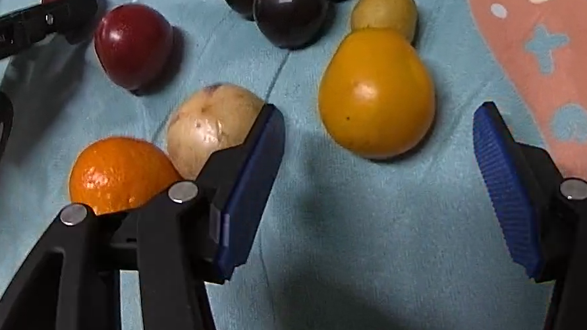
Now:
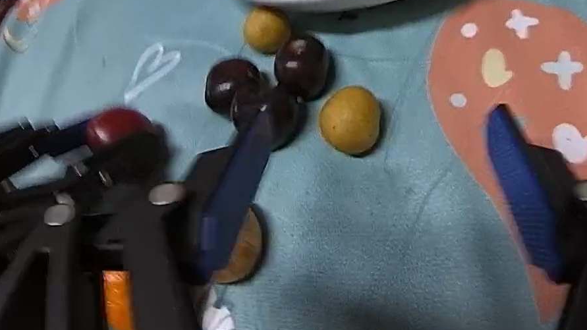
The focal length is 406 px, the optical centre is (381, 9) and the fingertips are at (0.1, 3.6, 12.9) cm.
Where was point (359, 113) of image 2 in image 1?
[396, 13]
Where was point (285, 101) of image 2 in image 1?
out of view
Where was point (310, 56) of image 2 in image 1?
out of view
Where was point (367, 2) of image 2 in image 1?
out of view
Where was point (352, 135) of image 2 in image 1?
[387, 34]
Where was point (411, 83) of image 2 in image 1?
out of view
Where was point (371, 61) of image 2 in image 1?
out of view
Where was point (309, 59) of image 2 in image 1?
out of view
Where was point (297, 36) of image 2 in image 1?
out of view
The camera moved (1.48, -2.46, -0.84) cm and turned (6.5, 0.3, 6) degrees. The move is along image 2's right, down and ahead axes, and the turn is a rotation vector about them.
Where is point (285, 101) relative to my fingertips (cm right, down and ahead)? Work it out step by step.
In image 1: out of view, so can't triangulate
Depth by eye ≈ 17.1 cm
Right of the camera ≈ -4.2 cm
Down from the camera ≈ 4.0 cm
Offset = (right, down, depth) - fingertips = (-4.2, 4.0, 17.1) - (0.1, 3.6, 12.9) = (-4.3, 0.4, 4.2) cm
Would closing now pinch that exact spot? no
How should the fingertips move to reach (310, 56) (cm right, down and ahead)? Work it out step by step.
In image 1: out of view, so can't triangulate
Depth by eye ≈ 18.7 cm
Right of the camera = (x - centre x) × depth / focal length = (310 - 381) × 18.7 / 406 = -3.3 cm
Down from the camera = (y - centre y) × depth / focal length = (56 - 9) × 18.7 / 406 = 2.2 cm
Offset = (right, down, depth) - fingertips = (-3.3, 2.2, 18.7) - (0.1, 3.6, 12.9) = (-3.4, -1.4, 5.8) cm
Would closing now pinch that exact spot? no
